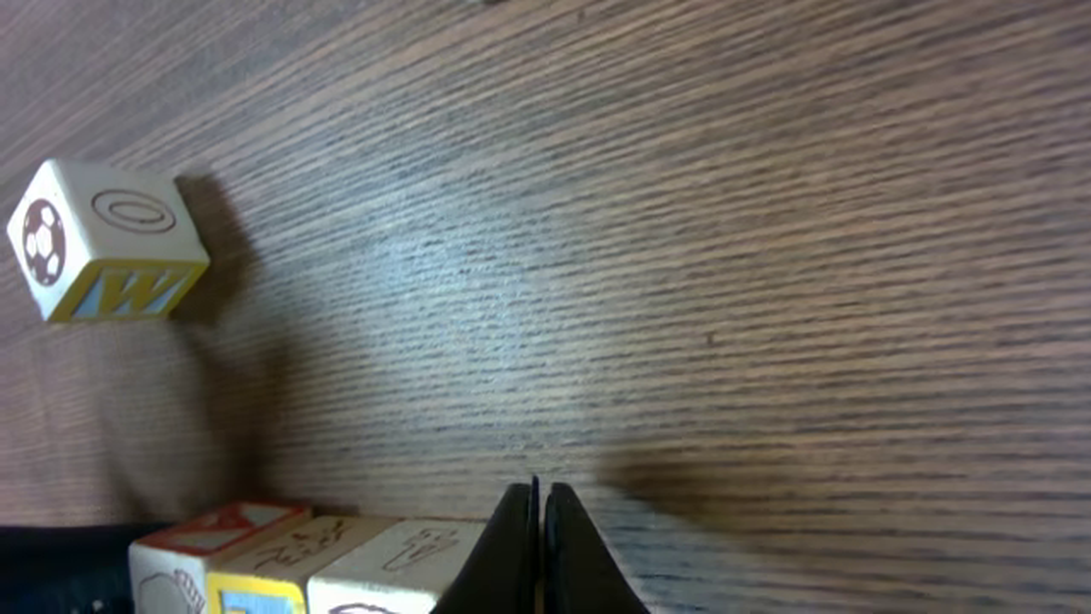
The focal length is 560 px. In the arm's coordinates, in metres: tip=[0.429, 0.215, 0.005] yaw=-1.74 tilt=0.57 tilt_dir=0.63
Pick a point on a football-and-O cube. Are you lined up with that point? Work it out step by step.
Football-and-O cube: pixel (111, 256)
Going straight down, the gripper lands at: (573, 479)
Gap right in the image ≈ -0.109 m
Gap up in the image ≈ 0.045 m
Image right, in the arm's axes = (cos(yaw), sin(yaw)) = (cos(-1.74), sin(-1.74)) = (-0.168, -0.986)
Image up, in the arm's axes = (-sin(yaw), cos(yaw)) = (0.986, -0.168)
Move = gap right × image right + gap up × image up = -0.109 × (-0.168, -0.986) + 0.045 × (0.986, -0.168) = (0.063, 0.100) m
Target = tip + move = (0.429, 0.215) + (0.063, 0.100) = (0.492, 0.315) m
Length of the move = √(0.063² + 0.100²) = 0.118 m
Lined up (within 0.02 m)? 0.118 ≥ 0.02, so no
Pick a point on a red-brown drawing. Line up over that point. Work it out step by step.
Red-brown drawing: pixel (43, 229)
Going straight down, the gripper lands at: (573, 479)
Gap right in the image ≈ -0.129 m
Gap up in the image ≈ 0.052 m
Image right, in the arm's axes = (cos(yaw), sin(yaw)) = (cos(-1.74), sin(-1.74)) = (-0.168, -0.986)
Image up, in the arm's axes = (-sin(yaw), cos(yaw)) = (0.986, -0.168)
Move = gap right × image right + gap up × image up = -0.129 × (-0.168, -0.986) + 0.052 × (0.986, -0.168) = (0.073, 0.118) m
Target = tip + move = (0.429, 0.215) + (0.073, 0.118) = (0.502, 0.333) m
Length of the move = √(0.073² + 0.118²) = 0.139 m
Lined up before moving (within 0.02 m)? 0.139 ≥ 0.02, so no
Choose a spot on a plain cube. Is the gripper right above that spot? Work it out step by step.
Plain cube: pixel (392, 577)
Going straight down, the gripper lands at: (573, 479)
Gap right in the image ≈ -0.025 m
Gap up in the image ≈ -0.013 m
Image right, in the arm's axes = (cos(yaw), sin(yaw)) = (cos(-1.74), sin(-1.74)) = (-0.168, -0.986)
Image up, in the arm's axes = (-sin(yaw), cos(yaw)) = (0.986, -0.168)
Move = gap right × image right + gap up × image up = -0.025 × (-0.168, -0.986) + (-0.013) × (0.986, -0.168) = (-0.009, 0.027) m
Target = tip + move = (0.429, 0.215) + (-0.009, 0.027) = (0.420, 0.242) m
Length of the move = √((-0.009)² + 0.027²) = 0.028 m
Lined up (within 0.02 m)? 0.028 ≥ 0.02, so no
